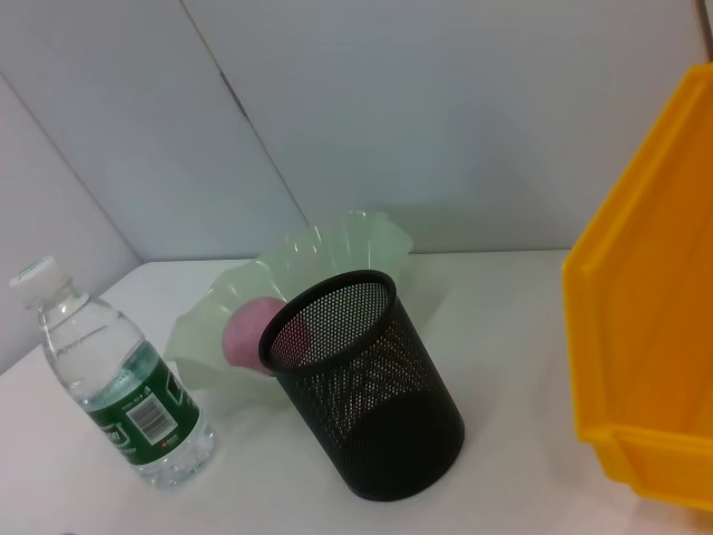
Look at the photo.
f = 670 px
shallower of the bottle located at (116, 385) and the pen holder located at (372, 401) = pen holder
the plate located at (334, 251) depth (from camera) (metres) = 0.601
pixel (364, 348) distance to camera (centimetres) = 32.9
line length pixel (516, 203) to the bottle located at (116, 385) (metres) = 0.307
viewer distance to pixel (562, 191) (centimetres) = 47.3
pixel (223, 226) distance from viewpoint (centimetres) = 77.9
